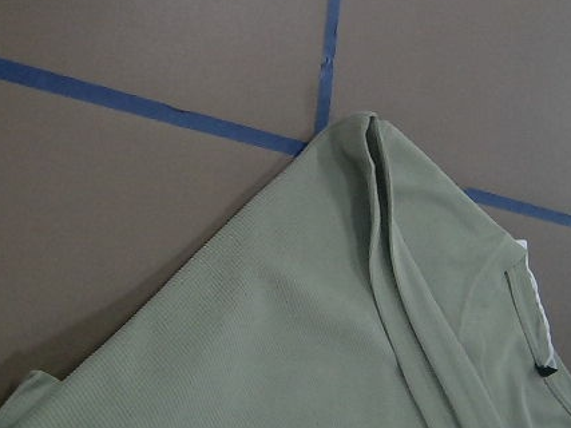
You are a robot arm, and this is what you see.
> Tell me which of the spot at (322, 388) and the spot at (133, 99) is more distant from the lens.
the spot at (322, 388)
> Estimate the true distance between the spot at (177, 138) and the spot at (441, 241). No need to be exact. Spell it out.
twenty-one centimetres
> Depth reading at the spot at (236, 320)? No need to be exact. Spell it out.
thirty-five centimetres
